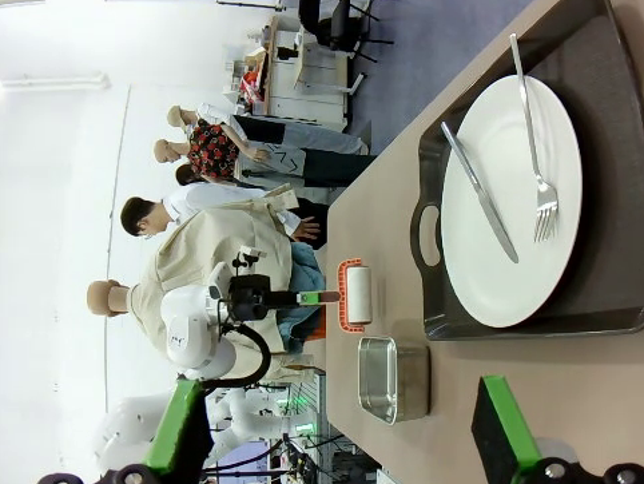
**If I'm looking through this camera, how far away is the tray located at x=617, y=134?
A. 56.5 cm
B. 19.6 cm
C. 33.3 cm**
C

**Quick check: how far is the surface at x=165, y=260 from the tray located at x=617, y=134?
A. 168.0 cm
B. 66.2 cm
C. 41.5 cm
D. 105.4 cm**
A

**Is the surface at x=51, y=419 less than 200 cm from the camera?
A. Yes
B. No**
B

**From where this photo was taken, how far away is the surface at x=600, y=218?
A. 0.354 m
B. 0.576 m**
A

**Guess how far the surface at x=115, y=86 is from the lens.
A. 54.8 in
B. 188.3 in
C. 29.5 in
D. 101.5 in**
B

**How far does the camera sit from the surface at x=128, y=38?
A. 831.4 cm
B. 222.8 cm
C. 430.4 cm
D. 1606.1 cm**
C

